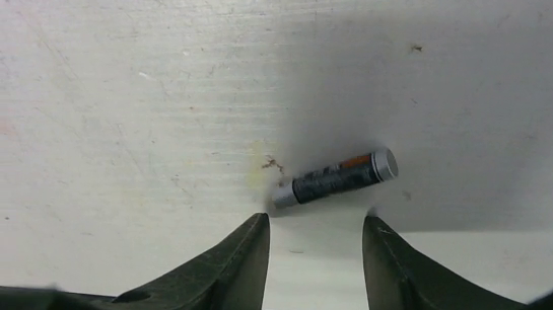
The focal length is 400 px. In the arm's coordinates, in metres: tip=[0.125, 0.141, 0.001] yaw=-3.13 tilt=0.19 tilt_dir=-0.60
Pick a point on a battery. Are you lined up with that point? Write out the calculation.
Battery: at (368, 169)
Where the gripper would land: (315, 217)
Offset right in the image ≈ 0.017 m
Offset up in the image ≈ 0.034 m
Image right, in the arm's axes = (cos(yaw), sin(yaw)) = (cos(-3.13), sin(-3.13)) = (-1.000, -0.012)
Image up, in the arm's axes = (-sin(yaw), cos(yaw)) = (0.012, -1.000)
Move = offset right × image right + offset up × image up = 0.017 × (-1.000, -0.012) + 0.034 × (0.012, -1.000) = (-0.017, -0.034) m
Target = tip + move = (0.125, 0.141) + (-0.017, -0.034) = (0.108, 0.107) m
Distance to move = √((-0.017)² + (-0.034)²) = 0.038 m
Lined up (within 0.02 m)? 0.038 ≥ 0.02, so no
